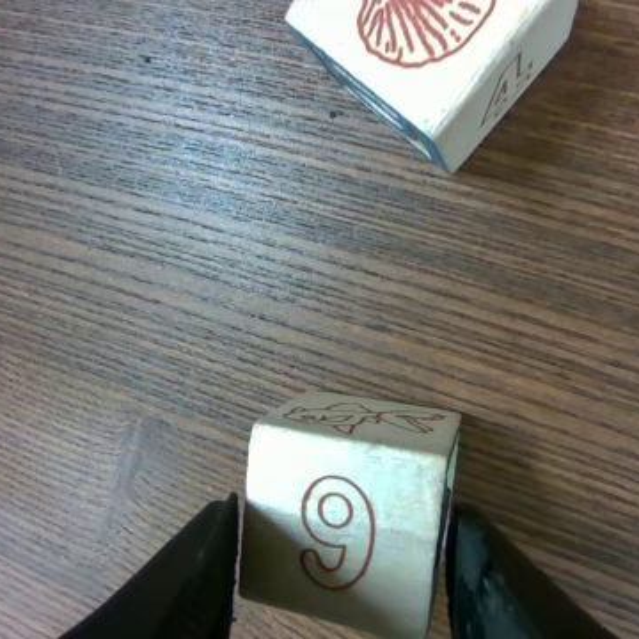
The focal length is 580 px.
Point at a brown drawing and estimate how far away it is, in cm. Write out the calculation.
Location: (416, 32)
Opposite edges: (359, 33), (476, 33)
Apparent size = 476 − 359 = 117 px
Real size ≈ 1.7 cm
Depth = focal length × real size ÷ apparent size = 580 × 1.7 ÷ 117 = 8.4 cm
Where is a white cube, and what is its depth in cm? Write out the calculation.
Location: (350, 478)
Opposite edges: (247, 499), (444, 527)
Apparent size = √((444 − 247)² + (527 − 499)²) = 199 px
Real size ≈ 3.0 cm
Depth = focal length × real size ÷ apparent size = 580 × 3.0 ÷ 199 = 8.7 cm
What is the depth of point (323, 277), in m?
0.12
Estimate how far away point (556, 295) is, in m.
0.11
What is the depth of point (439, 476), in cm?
8.4
